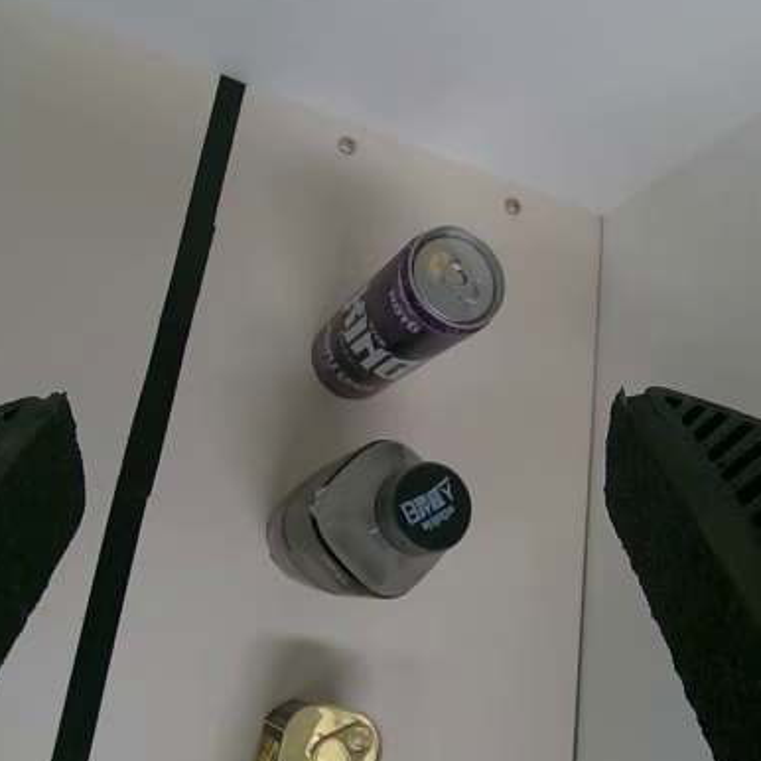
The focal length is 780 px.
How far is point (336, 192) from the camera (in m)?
0.549
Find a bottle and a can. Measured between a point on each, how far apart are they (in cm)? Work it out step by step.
Bottle: at (365, 527), depth ≈ 35.0 cm
Can: at (434, 294), depth ≈ 38.1 cm
Offset in the image plane ≈ 11.2 cm
Depth offset = 38.1 − 35.0 = 3.1 cm
Distance = √(offset in the image plane² + depth offset²) = √(11.2² + 3.1²) = 11.6 cm
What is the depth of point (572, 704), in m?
0.518
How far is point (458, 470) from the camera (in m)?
0.529
